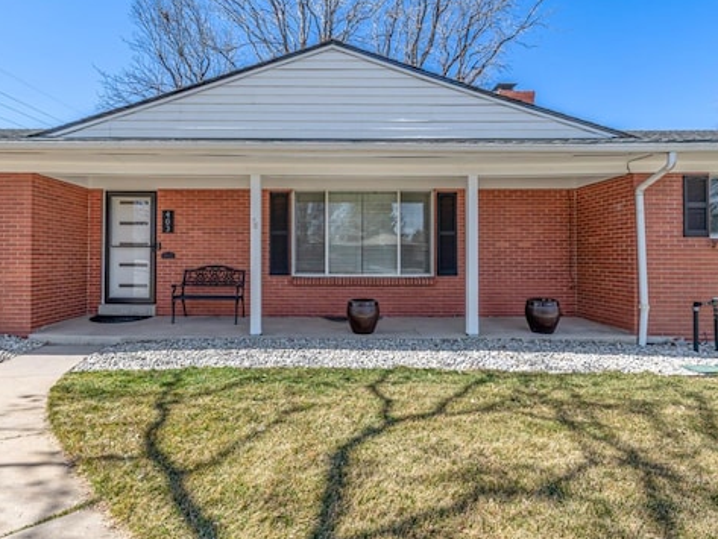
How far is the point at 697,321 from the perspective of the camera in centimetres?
684

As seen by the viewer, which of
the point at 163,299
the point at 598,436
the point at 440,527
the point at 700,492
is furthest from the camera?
the point at 163,299

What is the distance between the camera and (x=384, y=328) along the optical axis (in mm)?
7766

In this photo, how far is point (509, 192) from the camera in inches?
361

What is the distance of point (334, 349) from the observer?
6305 millimetres

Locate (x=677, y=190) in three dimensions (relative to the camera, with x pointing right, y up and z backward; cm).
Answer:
(467, 117, -717)

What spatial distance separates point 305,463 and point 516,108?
7.12 meters

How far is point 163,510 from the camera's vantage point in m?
2.50

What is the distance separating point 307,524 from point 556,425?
2.26 meters

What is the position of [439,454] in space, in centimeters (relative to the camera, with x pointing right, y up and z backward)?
(53, -123, -321)

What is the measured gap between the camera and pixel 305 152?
6429 mm

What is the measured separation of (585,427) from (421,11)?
711 inches

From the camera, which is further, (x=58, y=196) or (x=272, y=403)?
(x=58, y=196)

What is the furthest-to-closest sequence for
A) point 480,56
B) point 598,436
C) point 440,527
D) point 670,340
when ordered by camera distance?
point 480,56 → point 670,340 → point 598,436 → point 440,527

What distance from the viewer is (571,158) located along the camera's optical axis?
685cm

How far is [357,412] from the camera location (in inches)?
156

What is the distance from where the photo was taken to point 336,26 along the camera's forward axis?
1762 cm

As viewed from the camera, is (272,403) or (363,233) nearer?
(272,403)

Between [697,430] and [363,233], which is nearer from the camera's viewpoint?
[697,430]

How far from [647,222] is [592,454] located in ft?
16.7

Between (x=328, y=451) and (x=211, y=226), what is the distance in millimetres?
6524

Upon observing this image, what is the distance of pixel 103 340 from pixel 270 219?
142 inches

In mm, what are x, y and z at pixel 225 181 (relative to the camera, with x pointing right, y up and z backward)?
(-2449, 1608, -8356)
